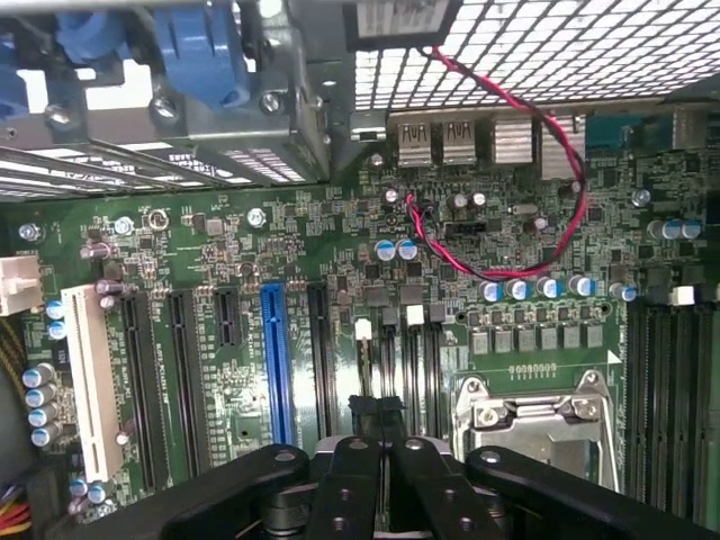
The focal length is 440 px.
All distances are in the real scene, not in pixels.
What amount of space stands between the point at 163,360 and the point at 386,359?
101mm

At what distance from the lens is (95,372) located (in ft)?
0.613

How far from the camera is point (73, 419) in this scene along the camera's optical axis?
20.2 cm

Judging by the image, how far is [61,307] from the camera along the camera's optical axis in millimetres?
188

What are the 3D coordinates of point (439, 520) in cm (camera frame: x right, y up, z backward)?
(1.4, -4.2, -7.5)

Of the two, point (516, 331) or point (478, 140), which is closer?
point (478, 140)

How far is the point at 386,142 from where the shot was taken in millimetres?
181

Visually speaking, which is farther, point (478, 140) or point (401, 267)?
point (401, 267)

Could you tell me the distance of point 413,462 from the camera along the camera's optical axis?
0.326 ft

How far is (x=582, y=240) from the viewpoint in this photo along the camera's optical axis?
0.197 m

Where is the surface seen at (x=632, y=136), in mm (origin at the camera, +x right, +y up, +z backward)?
(118, 60, -189)

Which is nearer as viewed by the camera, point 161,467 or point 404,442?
point 404,442

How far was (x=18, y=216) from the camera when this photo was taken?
0.192 meters

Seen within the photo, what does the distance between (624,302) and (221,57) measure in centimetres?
19.9

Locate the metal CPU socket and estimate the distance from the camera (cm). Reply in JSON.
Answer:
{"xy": [530, 410], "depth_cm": 20.0}

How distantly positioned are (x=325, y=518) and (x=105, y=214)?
172mm

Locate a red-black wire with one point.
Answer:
(582, 206)

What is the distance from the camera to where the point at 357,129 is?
164 mm

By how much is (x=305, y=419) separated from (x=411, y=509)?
0.122 meters
